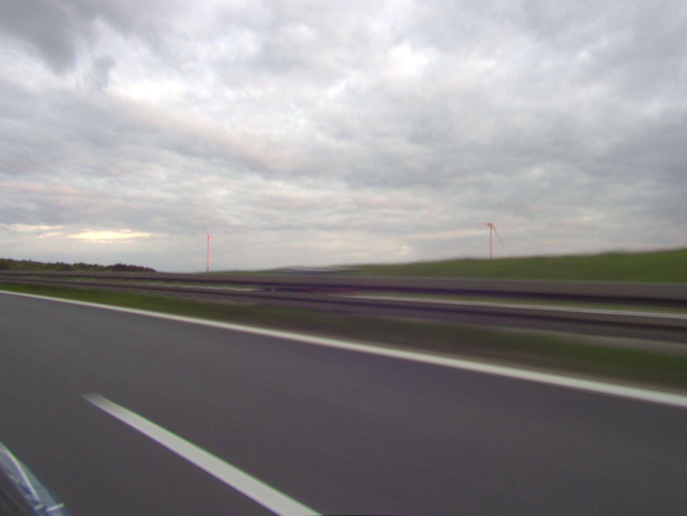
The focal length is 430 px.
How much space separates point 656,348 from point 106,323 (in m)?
11.8

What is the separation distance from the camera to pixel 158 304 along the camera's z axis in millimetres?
14790

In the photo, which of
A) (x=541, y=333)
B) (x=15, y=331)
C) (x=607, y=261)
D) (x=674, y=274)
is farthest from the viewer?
(x=607, y=261)

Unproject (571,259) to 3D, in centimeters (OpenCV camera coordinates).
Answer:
(1310, 11, 2413)

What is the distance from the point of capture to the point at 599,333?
5563 millimetres

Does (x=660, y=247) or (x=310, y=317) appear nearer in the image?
(x=310, y=317)

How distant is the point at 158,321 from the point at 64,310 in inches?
216

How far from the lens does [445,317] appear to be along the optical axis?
7167mm

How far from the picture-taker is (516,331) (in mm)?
7713

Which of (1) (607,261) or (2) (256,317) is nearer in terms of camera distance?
(2) (256,317)

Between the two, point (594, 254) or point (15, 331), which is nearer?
point (15, 331)

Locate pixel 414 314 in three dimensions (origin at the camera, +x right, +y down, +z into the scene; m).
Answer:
(1.27, 0.98, 7.57)

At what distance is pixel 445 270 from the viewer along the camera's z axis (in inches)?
1111

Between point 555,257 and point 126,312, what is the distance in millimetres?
23621

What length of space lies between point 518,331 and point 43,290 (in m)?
26.3

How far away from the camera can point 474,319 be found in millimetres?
6792

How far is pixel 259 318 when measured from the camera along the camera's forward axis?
10964 millimetres

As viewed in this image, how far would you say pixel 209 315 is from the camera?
11935 mm

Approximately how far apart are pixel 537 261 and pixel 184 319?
69.6ft

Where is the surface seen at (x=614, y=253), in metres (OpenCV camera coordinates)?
(15.44, -0.22, 23.79)

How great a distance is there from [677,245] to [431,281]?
72.1 ft

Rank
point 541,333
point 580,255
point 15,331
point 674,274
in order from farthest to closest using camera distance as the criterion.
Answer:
point 580,255
point 674,274
point 15,331
point 541,333

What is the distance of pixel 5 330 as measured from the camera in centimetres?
1032
